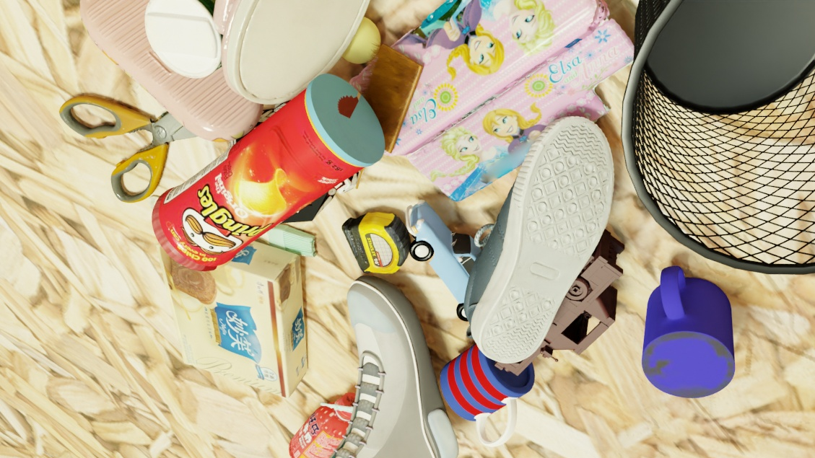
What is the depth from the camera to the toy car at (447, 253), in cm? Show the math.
Edge pixels: (412, 205), (467, 319)
Real size across the view: about 12.8 cm
Apparent size = sqrt((467 - 412)^2 + (319 - 205)^2) = 127 px
Focal length: about 660 px
Distance = focal length * real size / apparent size = 660 * 12.8 / 127 = 66.5 cm
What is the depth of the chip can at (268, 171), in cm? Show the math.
Edge pixels: (166, 254), (368, 102)
Real size across the view: about 22.0 cm
Apparent size = sqrt((368 - 166)^2 + (254 - 102)^2) = 253 px
Distance = focal length * real size / apparent size = 660 * 22.0 / 253 = 57.4 cm
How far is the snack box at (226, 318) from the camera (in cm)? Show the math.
Edge pixels: (256, 241), (256, 388)
Real size across the view: about 17.7 cm
Apparent size = 388 - 241 = 147 px
Distance = focal length * real size / apparent size = 660 * 17.7 / 147 = 79.5 cm
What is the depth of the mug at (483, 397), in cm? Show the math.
Edge pixels: (529, 365), (494, 447)
Real size across the view: about 9.8 cm
Apparent size = sqrt((529 - 494)^2 + (447 - 365)^2) = 89 px
Distance = focal length * real size / apparent size = 660 * 9.8 / 89 = 72.7 cm
